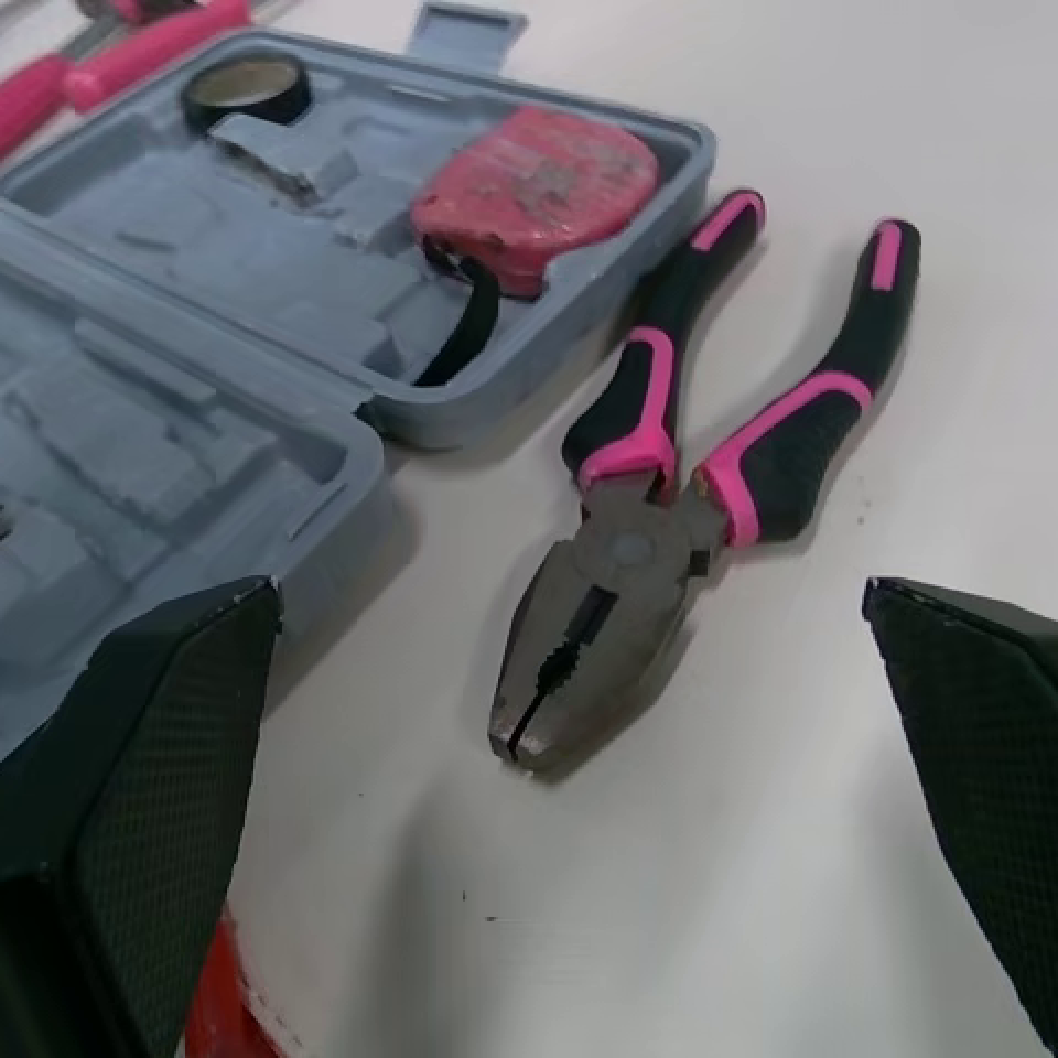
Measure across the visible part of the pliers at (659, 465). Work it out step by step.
Physical span ≈ 5.0 cm
Edge pixels: (577, 419), (790, 539)
Span in pixels = √((790 − 577)² + (539 − 419)²) = 244 px
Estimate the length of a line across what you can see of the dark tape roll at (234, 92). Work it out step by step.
Physical span ≈ 4.4 cm
Edge pixels: (181, 98), (310, 85)
Span in pixels = √((310 − 181)² + (98 − 85)²) = 130 px
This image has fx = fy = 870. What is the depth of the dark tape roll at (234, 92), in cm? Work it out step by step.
Depth = focal length × physical span / span in pixels = 870 × 4.4 / 130 = 29.4 cm
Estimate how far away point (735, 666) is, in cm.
15.4
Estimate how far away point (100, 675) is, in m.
0.07
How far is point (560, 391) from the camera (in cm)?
20.3
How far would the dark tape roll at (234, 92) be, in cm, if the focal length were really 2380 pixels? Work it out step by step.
Depth = focal length × physical span / span in pixels = 2380 × 4.4 / 130 = 80.6 cm
